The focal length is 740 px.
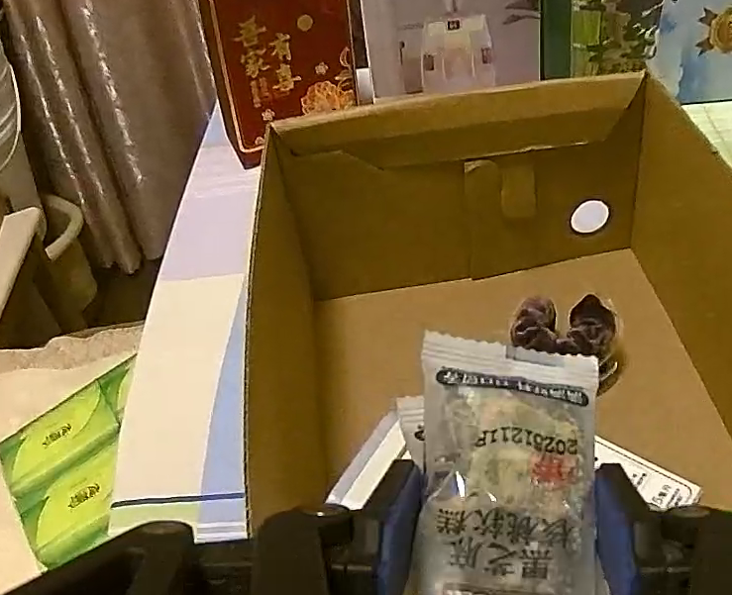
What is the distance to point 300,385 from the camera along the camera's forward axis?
0.349 m

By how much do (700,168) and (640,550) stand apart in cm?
28.4

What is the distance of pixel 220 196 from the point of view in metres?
0.578

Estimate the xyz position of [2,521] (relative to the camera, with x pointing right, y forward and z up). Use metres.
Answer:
(-0.404, 0.708, -0.235)

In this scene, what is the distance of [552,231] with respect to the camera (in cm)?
44.3

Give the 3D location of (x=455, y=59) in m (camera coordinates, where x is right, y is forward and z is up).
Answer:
(0.065, 0.551, 0.184)

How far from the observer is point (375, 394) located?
41.1cm

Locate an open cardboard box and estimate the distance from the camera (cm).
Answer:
(689, 207), 35.4 cm

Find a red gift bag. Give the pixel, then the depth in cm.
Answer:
[278, 44], 54.3 cm

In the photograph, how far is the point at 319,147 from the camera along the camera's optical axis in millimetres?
393

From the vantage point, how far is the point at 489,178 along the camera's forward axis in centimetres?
41.2

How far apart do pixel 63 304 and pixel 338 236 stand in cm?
119.8

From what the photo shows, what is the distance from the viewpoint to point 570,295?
0.440 metres

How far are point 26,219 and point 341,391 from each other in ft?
3.650

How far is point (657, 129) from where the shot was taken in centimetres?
37.4

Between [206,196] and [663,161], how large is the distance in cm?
35.5

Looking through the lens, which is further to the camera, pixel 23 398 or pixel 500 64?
pixel 23 398

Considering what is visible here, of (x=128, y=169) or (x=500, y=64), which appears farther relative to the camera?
(x=128, y=169)

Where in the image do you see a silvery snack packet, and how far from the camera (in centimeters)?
(506,464), 14.5 centimeters

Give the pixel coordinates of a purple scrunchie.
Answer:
[566, 331]

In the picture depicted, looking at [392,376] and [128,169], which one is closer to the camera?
[392,376]
